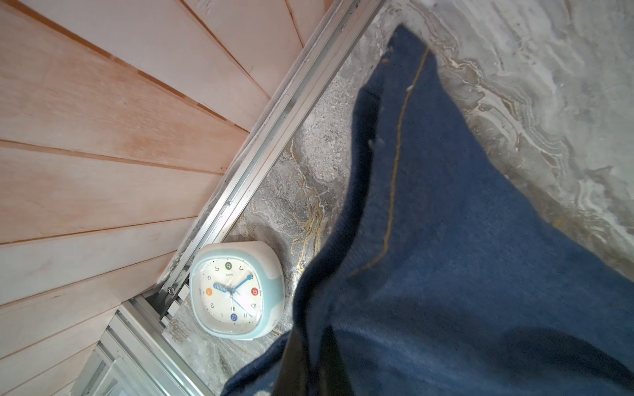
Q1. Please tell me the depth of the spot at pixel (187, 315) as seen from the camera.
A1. 28.2 centimeters.

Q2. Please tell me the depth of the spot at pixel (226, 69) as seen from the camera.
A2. 20.4 centimeters.

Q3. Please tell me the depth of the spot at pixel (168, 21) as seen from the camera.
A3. 14.5 centimeters.

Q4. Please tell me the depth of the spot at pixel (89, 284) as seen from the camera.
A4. 23.6 centimeters.

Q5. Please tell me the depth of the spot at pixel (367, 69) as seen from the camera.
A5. 21.7 centimeters.

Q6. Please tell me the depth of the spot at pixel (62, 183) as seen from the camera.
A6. 15.5 centimeters.

